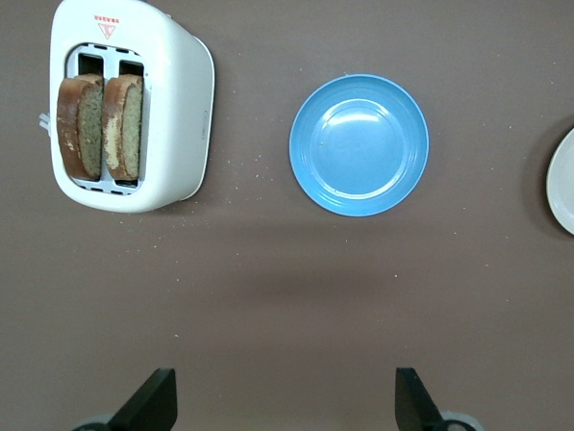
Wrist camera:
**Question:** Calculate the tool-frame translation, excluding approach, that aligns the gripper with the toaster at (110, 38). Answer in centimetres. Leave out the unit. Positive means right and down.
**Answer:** -19.2, -24.0

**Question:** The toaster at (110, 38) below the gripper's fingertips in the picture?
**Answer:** No

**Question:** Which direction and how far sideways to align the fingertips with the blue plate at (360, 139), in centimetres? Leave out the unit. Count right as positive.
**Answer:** +8.1

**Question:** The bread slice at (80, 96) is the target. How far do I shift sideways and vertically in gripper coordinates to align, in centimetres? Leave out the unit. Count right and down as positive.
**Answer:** -20.9, -17.7

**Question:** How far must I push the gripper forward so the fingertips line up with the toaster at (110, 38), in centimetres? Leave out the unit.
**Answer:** 22.7

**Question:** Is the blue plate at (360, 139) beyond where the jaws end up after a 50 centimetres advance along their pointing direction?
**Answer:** No

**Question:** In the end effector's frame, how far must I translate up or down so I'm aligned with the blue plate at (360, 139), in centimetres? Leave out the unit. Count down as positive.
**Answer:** -16.7

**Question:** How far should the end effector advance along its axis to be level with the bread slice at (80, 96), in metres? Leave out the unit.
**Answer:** 0.202

